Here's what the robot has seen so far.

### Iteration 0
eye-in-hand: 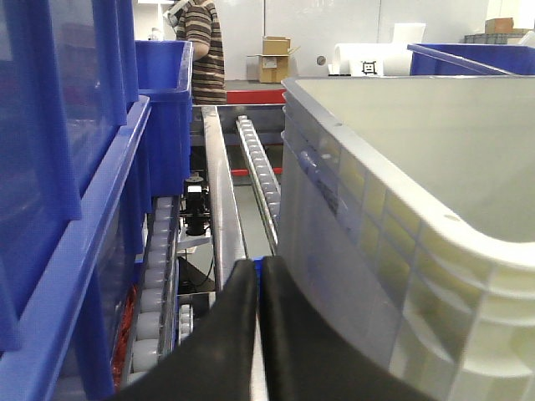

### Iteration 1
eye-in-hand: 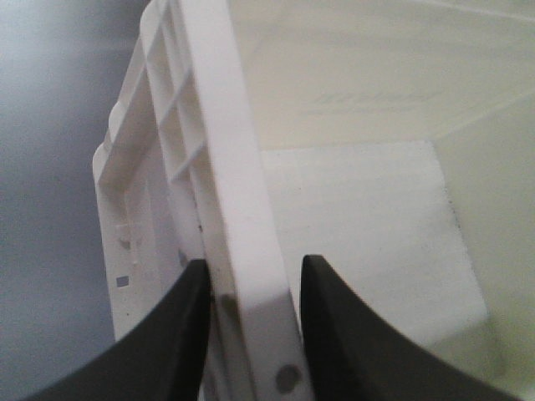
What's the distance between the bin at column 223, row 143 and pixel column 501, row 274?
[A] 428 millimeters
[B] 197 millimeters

[A]

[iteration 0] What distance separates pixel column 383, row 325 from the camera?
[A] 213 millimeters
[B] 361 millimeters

[A]

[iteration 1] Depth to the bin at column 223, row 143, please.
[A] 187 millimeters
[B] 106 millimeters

[B]

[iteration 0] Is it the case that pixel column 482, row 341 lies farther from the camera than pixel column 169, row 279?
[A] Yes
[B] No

[B]

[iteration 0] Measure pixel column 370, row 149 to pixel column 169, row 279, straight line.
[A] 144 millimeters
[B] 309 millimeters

[B]

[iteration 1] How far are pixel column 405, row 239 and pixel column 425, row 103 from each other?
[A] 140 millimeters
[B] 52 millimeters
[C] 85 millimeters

[A]

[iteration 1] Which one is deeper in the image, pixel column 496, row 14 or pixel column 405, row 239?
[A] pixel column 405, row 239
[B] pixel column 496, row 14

[A]

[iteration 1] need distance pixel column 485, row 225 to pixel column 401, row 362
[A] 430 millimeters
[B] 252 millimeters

[A]

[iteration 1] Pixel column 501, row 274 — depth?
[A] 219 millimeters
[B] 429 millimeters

[B]

